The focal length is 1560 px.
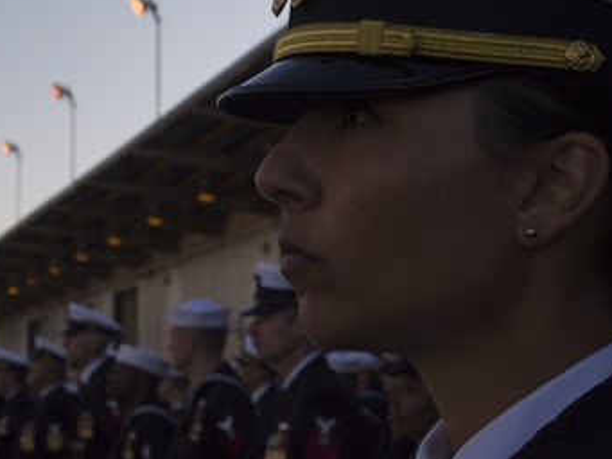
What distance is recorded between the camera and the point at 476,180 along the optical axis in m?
1.43

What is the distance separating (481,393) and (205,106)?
16.2 m

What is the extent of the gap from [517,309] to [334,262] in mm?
177

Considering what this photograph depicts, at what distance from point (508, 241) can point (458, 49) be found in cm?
18

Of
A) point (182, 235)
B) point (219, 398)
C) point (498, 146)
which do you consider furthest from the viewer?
point (182, 235)

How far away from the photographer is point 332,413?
20.5 feet

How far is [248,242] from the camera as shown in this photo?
87.0ft

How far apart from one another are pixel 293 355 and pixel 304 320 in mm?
5277

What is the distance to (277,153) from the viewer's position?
5.00 ft

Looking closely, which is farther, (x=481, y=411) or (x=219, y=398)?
(x=219, y=398)

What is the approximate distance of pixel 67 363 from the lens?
11445mm

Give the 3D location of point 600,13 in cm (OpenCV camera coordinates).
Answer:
(27, -20, 145)

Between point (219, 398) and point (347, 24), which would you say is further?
point (219, 398)

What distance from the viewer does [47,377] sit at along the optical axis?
1130 cm

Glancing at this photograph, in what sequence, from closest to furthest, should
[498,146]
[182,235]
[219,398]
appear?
[498,146] < [219,398] < [182,235]

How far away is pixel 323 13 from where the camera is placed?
1527 mm

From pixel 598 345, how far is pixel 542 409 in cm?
9

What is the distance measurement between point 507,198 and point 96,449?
814 centimetres

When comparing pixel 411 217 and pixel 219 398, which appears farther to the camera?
pixel 219 398

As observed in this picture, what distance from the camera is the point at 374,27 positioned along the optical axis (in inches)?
57.2

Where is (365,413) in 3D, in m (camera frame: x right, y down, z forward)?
(0.26, 0.80, 6.73)

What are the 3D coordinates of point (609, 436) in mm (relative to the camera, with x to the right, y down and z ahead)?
(265, 182, 1363)

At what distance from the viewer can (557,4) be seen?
1449mm
